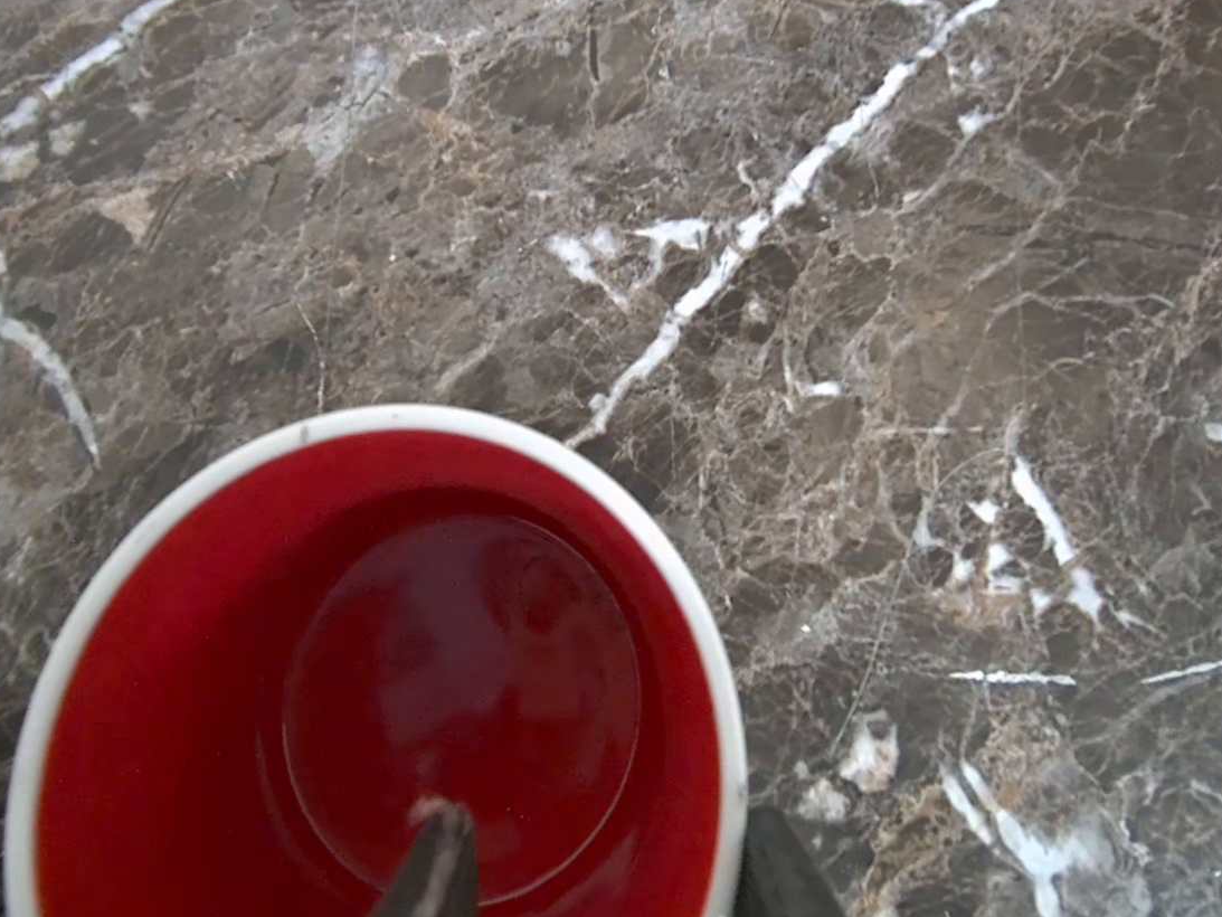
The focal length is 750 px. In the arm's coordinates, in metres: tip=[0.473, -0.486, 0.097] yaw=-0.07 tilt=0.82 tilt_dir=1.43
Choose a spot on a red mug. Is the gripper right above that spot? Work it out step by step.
Red mug: at (169, 821)
Where the gripper would land: (570, 804)
Error right in the image ≈ -0.058 m
Error up in the image ≈ 0.003 m
Image right, in the arm's axes = (cos(yaw), sin(yaw)) = (cos(-0.07), sin(-0.07)) = (0.998, -0.070)
Image up, in the arm's axes = (-sin(yaw), cos(yaw)) = (0.070, 0.998)
Move = error right * image right + error up * image up = -0.058 * (0.998, -0.070) + 0.003 * (0.070, 0.998) = (-0.058, 0.007) m
New position = tip + move = (0.473, -0.486) + (-0.058, 0.007) = (0.415, -0.479) m
Distance to move = sqrt((-0.058)^2 + 0.007^2) = 0.058 m
Lined up (within 0.02 m)? 0.058 >= 0.02, so no
